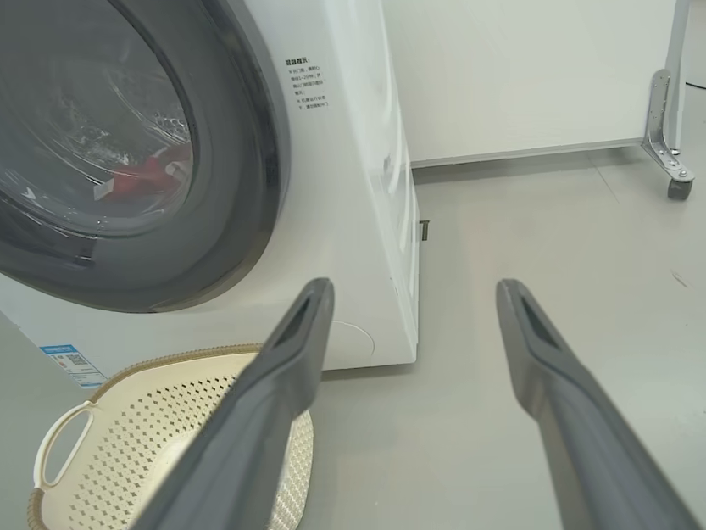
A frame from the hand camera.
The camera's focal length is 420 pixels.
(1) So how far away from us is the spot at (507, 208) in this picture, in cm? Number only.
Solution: 91
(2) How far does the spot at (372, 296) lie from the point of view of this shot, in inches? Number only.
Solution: 21
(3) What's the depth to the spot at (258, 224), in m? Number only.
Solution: 0.42
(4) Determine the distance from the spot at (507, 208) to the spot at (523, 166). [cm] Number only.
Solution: 20
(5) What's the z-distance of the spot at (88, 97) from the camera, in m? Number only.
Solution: 0.49
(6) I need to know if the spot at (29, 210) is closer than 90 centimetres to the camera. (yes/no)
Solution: Yes
